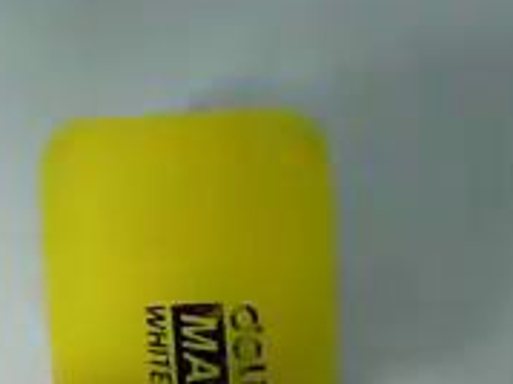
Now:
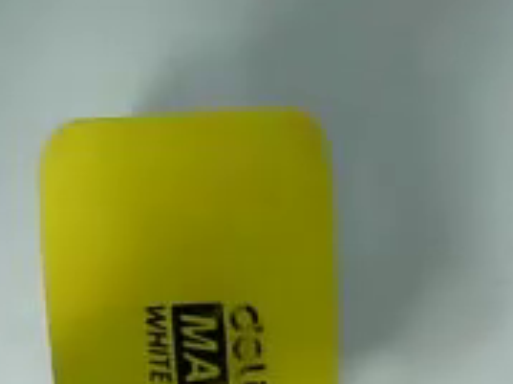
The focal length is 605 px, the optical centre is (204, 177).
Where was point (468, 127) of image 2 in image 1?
out of view
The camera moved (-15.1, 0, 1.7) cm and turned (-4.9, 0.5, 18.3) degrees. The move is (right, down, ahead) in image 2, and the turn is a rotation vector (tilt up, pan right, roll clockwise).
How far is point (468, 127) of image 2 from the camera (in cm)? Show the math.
In image 1: out of view, so can't triangulate
Depth by eye ≈ 16.3 cm
